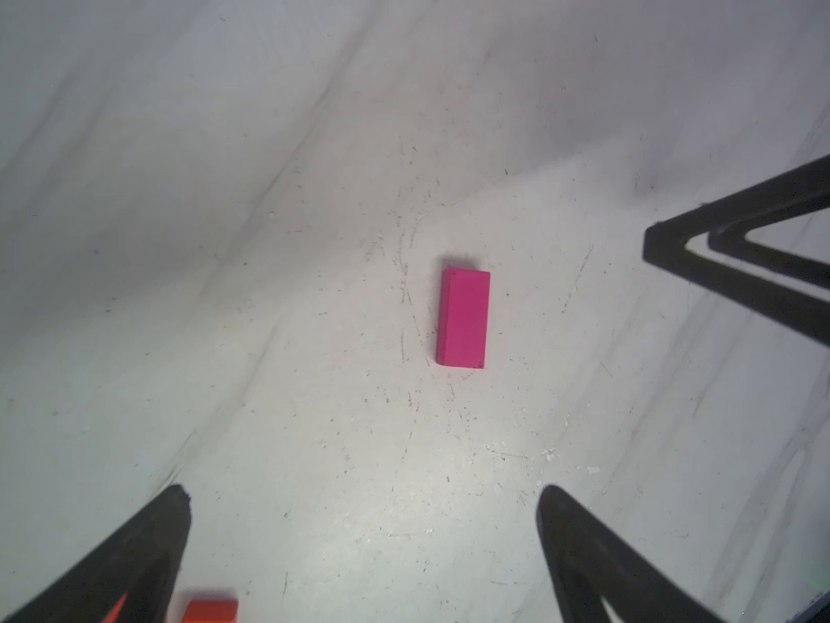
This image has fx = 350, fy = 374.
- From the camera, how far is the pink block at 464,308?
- Looks like 22.7 cm.
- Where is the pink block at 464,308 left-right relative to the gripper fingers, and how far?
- 6.3 cm to the right or so.
